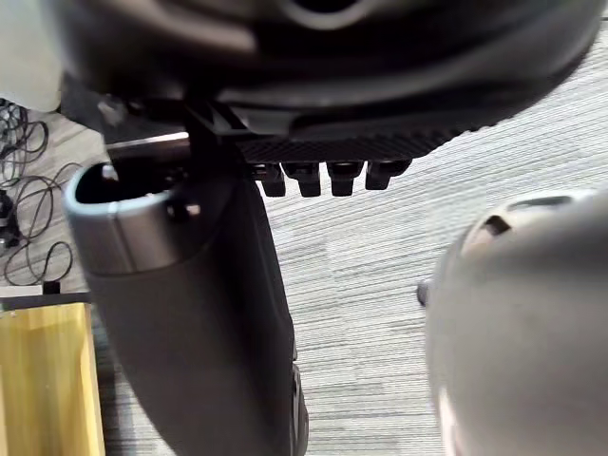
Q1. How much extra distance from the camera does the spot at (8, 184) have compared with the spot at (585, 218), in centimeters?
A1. 73.9

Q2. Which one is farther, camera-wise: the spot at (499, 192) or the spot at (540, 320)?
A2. spot at (499, 192)

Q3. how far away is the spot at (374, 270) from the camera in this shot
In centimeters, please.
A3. 54.7

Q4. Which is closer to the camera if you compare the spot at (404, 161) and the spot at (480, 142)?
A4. spot at (404, 161)

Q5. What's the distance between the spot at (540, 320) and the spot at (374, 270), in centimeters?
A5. 40.6

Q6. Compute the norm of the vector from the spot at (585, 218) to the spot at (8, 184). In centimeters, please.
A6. 139.4

